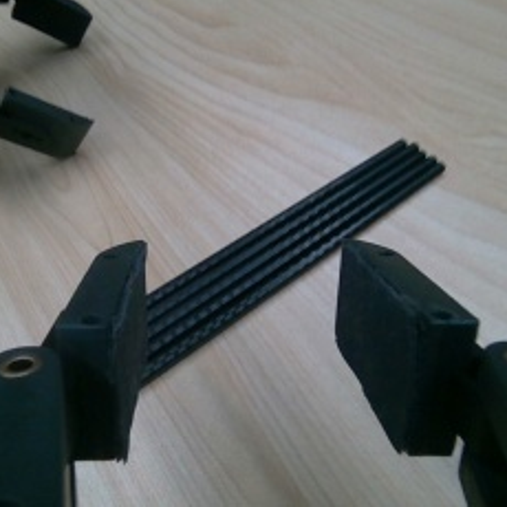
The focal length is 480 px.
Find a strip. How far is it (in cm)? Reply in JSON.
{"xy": [203, 300], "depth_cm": 17.3}
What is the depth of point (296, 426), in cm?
14.7
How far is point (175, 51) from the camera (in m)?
0.269
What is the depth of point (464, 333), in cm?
6.8
